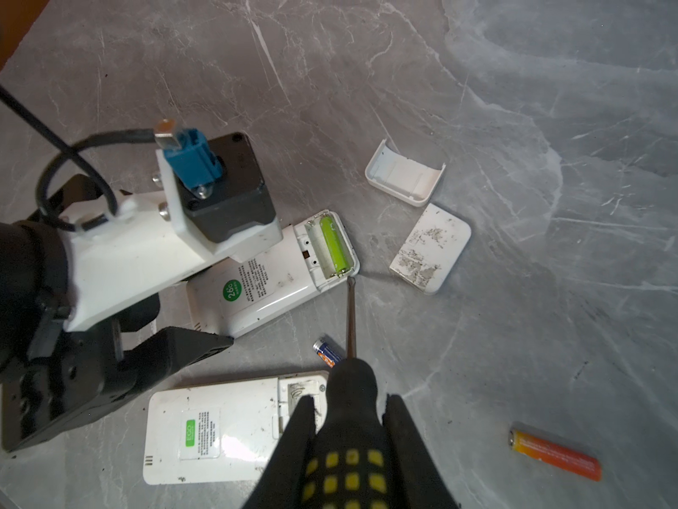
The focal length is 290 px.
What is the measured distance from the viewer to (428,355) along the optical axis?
191 millimetres

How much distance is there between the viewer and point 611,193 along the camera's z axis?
187 millimetres

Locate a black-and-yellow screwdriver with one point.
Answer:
(351,309)

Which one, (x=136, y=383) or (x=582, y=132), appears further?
(x=582, y=132)

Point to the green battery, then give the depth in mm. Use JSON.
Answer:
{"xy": [334, 246], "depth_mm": 213}

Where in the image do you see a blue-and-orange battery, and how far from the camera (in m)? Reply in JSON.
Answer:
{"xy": [326, 350], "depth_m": 0.200}

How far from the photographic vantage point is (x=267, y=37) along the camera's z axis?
31.1 cm

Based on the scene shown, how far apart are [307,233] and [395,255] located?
6.9 centimetres

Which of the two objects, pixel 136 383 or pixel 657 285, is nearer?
pixel 136 383

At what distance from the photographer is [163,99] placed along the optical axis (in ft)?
1.074

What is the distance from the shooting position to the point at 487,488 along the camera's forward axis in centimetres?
16.6

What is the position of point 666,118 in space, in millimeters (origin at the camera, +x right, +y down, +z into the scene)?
(230, -89, 189)

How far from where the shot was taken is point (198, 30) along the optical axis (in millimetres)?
345

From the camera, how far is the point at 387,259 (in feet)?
0.705

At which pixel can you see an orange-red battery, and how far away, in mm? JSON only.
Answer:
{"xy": [555, 454], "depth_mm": 154}

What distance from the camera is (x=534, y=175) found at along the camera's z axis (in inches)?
7.96

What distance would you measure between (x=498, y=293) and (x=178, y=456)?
239 millimetres

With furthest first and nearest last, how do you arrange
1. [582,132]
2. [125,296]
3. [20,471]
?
[20,471]
[582,132]
[125,296]

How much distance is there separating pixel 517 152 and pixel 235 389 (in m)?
0.261

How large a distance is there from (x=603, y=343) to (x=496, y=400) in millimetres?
71

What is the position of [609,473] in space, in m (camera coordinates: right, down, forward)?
(0.148, 0.112, 0.154)
